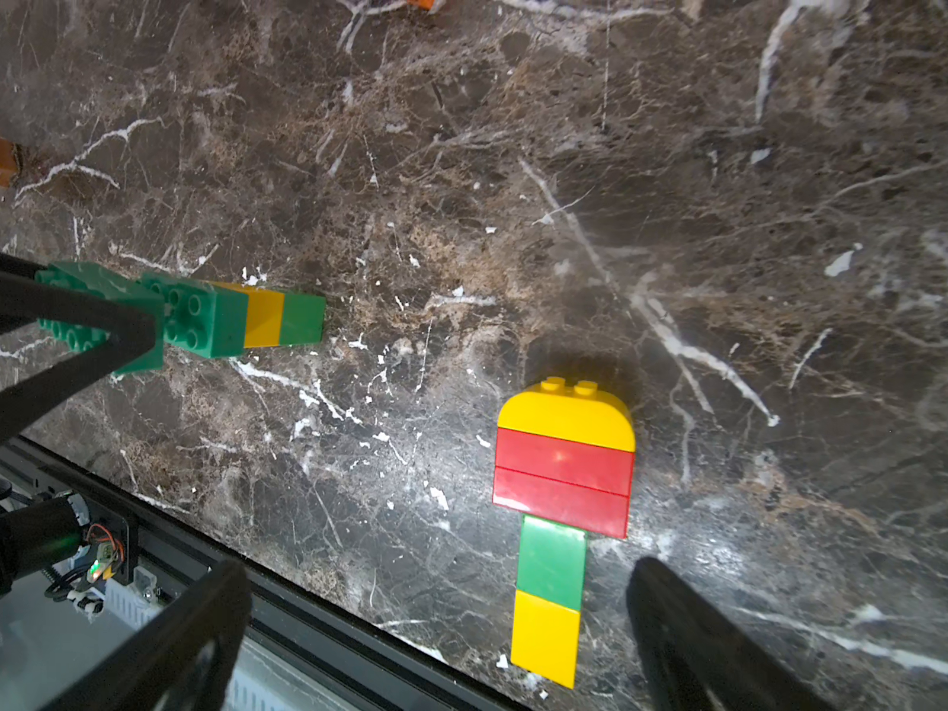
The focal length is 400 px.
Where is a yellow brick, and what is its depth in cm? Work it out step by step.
Position in the image: (544, 630)
Opposite edges: (541, 675), (549, 601)
Size in pixels = √((549 - 541)² + (675 - 601)²) = 74 px
True size ≈ 3.7 cm
Depth = focal length · true size / size in pixels = 400 · 3.7 / 74 = 20.0 cm
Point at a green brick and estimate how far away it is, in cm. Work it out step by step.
Position in the image: (553, 544)
Opposite edges: (548, 600), (555, 523)
Size in pixels = √((555 - 548)² + (600 - 523)²) = 77 px
True size ≈ 3.7 cm
Depth = focal length · true size / size in pixels = 400 · 3.7 / 77 = 19.2 cm
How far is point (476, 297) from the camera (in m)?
0.24
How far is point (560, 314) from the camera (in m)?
0.22
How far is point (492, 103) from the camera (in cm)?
22.7
